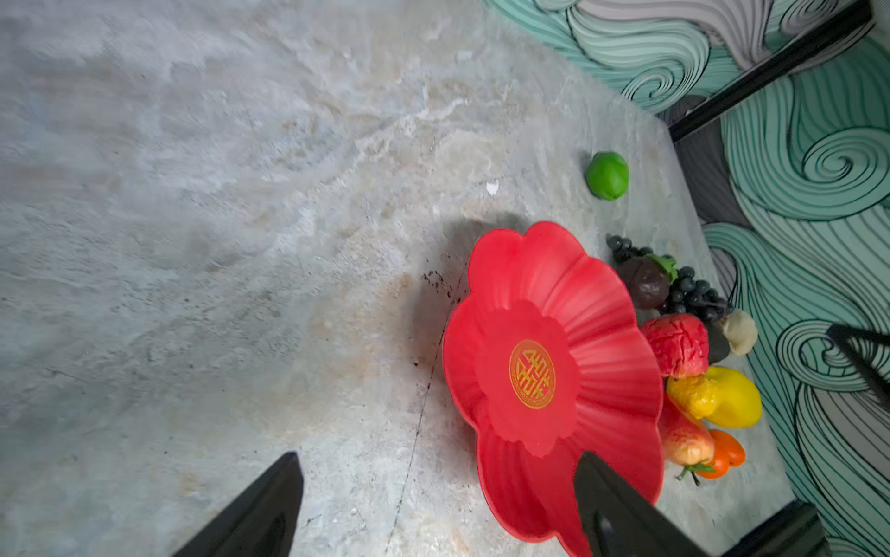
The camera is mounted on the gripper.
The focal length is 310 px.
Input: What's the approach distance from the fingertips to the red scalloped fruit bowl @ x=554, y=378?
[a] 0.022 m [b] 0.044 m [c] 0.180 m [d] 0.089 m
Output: [c]
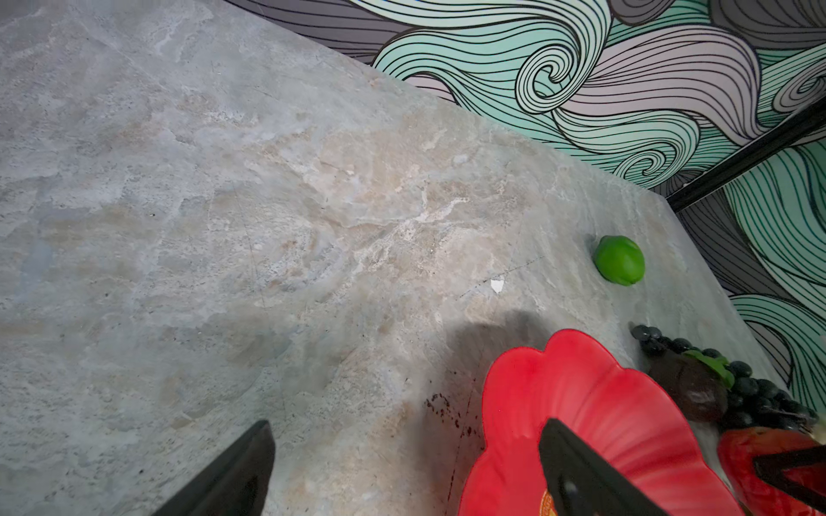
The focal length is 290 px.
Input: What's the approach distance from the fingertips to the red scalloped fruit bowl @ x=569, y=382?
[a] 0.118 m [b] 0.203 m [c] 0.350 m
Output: [a]
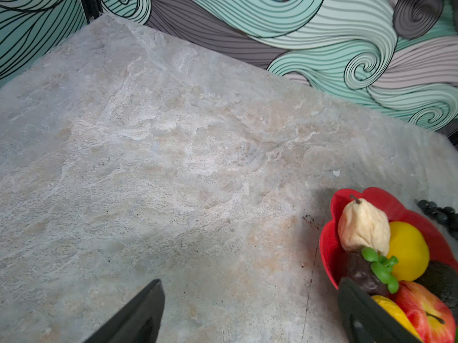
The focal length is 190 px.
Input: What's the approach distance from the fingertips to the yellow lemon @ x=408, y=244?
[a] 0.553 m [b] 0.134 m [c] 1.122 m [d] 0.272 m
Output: [b]
